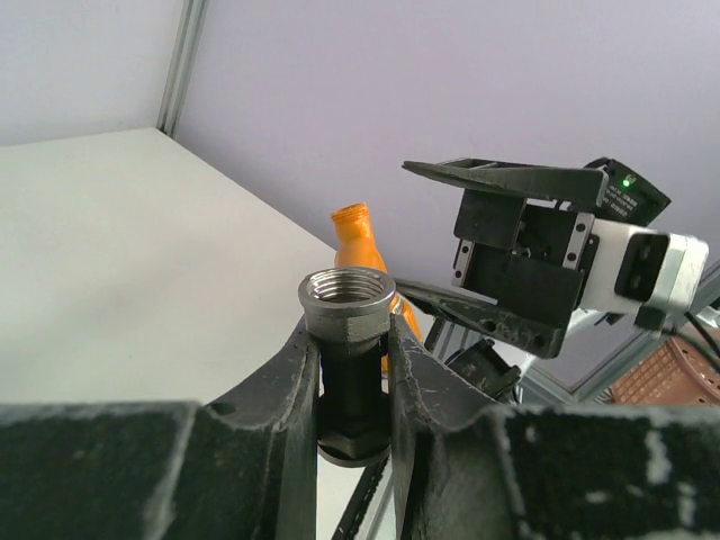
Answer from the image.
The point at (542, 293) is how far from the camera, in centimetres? 29.1 centimetres
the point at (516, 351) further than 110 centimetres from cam No
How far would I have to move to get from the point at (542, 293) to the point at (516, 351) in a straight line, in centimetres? 28.4 centimetres
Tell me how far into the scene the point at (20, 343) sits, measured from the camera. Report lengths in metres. 0.442 metres
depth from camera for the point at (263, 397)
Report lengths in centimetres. 8.1 centimetres
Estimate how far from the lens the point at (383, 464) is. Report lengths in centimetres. 53.7 centimetres
